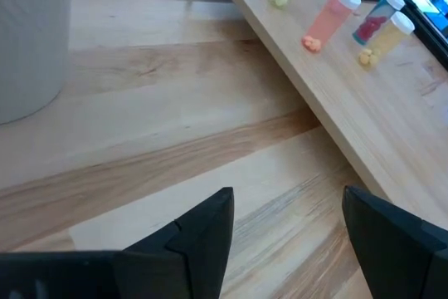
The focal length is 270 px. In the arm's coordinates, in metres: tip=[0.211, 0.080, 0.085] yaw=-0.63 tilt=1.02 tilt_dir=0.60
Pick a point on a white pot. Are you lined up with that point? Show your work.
White pot: pixel (31, 20)
Spot straight below the gripper: (208, 250)
Error right in the image ≈ -0.122 m
Error up in the image ≈ 0.081 m
Image right, in the arm's axes = (cos(yaw), sin(yaw)) = (cos(-0.63), sin(-0.63)) = (0.808, -0.589)
Image up, in the arm's axes = (-sin(yaw), cos(yaw)) = (0.589, 0.808)
Move = error right × image right + error up × image up = -0.122 × (0.808, -0.589) + 0.081 × (0.589, 0.808) = (-0.051, 0.137) m
Goal = tip + move = (0.211, 0.080) + (-0.051, 0.137) = (0.160, 0.217) m
Distance to move = √((-0.051)² + 0.137²) = 0.146 m
Lined up (within 0.02 m)? 0.146 ≥ 0.02, so no
